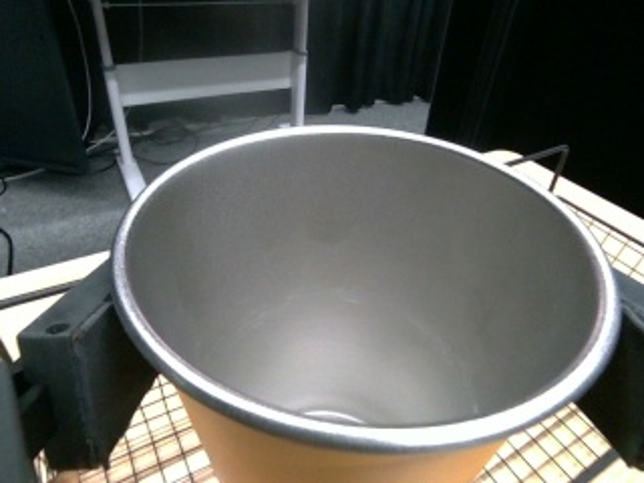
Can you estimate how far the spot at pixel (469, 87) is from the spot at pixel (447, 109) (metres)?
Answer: Around 0.09 m.
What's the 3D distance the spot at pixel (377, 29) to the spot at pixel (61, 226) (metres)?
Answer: Around 1.74 m.
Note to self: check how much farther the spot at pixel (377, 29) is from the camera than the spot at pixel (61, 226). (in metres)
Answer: Around 0.86 m.
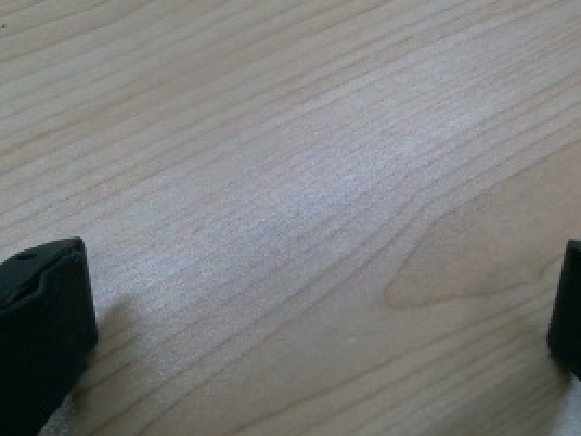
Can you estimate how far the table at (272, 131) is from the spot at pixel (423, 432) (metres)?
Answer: Around 0.08 m.
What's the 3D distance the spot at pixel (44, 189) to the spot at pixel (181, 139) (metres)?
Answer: Around 0.03 m.
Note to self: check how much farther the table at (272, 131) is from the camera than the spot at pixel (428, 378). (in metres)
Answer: Around 0.03 m.
